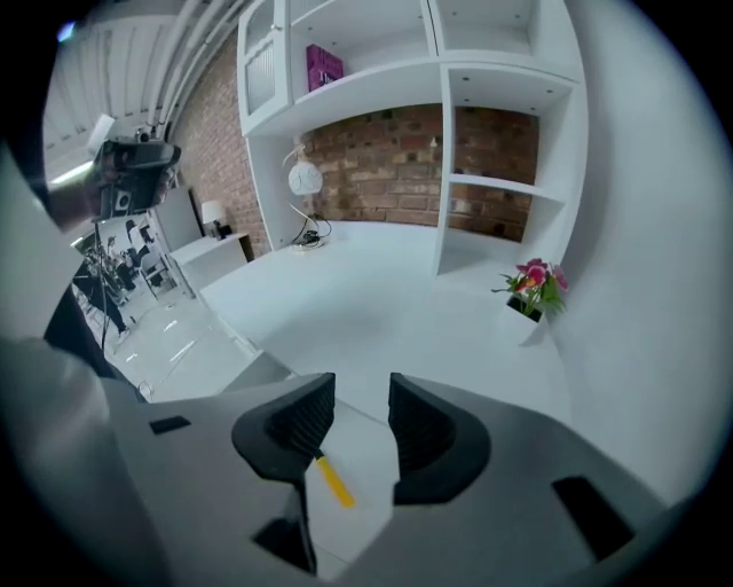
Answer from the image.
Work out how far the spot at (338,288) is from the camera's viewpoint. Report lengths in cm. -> Roughly 45.2cm.
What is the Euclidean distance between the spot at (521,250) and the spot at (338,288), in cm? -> Roughly 60.2cm.
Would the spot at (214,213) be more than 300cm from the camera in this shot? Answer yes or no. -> No.
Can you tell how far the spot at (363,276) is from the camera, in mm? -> Roughly 490mm.
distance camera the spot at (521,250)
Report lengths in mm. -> Roughly 450mm.
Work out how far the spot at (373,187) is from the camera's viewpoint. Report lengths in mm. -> Roughly 693mm.
